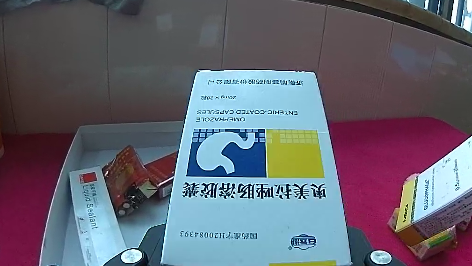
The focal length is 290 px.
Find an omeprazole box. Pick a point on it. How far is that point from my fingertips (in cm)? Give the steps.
Where the fingertips would meet: at (253, 210), depth ≈ 13.1 cm
Omeprazole box: at (256, 220), depth ≈ 7.3 cm
Ahead = object depth − fingertip depth = 7.3 − 13.1 = -5.8 cm
Right of the fingertips ≈ 0.1 cm
Down from the fingertips ≈ -1.3 cm
Straight-line distance = √(ahead² + right² + down²) = √((-5.8)² + 0.1² + (-1.3)²) = 5.9 cm
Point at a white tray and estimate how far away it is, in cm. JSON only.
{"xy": [95, 146], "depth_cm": 40.1}
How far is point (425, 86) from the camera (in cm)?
71.1
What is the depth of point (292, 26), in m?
0.505
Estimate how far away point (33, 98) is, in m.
0.389
